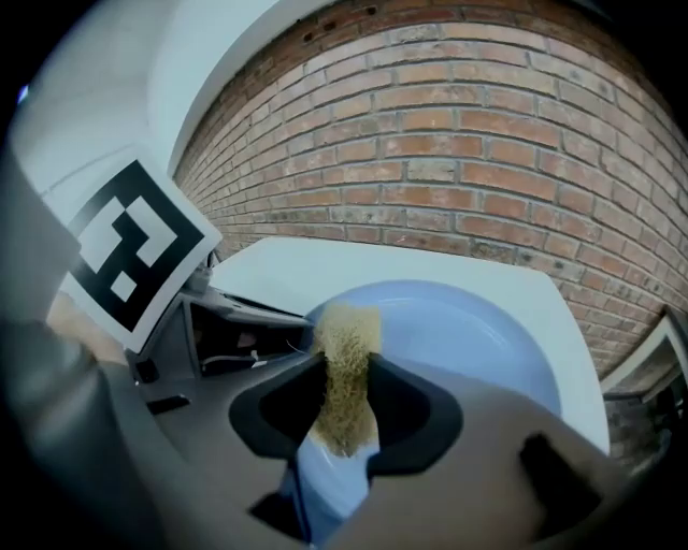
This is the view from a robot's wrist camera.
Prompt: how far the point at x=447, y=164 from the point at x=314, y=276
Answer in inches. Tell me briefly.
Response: I get 14.9 inches.

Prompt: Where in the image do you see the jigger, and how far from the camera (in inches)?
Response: I'd need a view that shows the jigger, and this one doesn't.

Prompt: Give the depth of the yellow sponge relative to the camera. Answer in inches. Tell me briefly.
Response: Its depth is about 4.1 inches.

